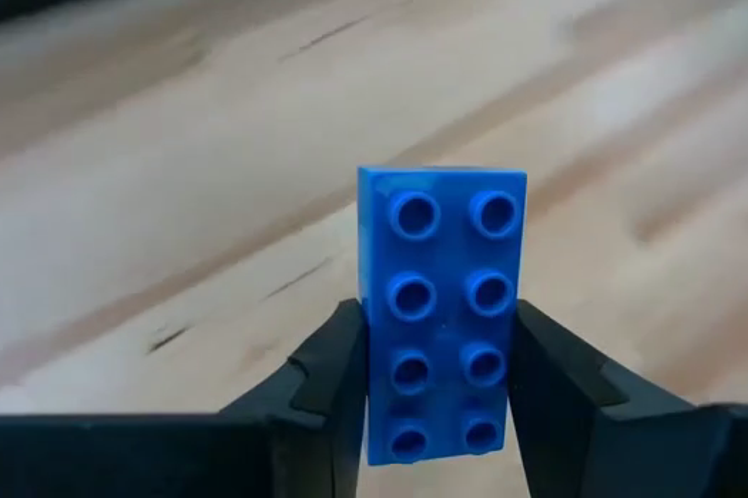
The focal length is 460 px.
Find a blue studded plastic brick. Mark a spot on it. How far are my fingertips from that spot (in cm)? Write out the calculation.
Where the fingertips would meet: at (436, 326), depth ≈ 11.0 cm
Blue studded plastic brick: at (440, 313), depth ≈ 10.1 cm
Forward = object depth − fingertip depth = 10.1 − 11.0 = -0.9 cm
Right of the fingertips ≈ 0.0 cm
Down from the fingertips ≈ -0.4 cm
Distance = √(forward² + right² + down²) = √((-0.9)² + 0.0² + (-0.4)²) = 1.0 cm
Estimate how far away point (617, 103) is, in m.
0.21
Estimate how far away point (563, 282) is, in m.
0.21
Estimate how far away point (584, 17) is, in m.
0.21
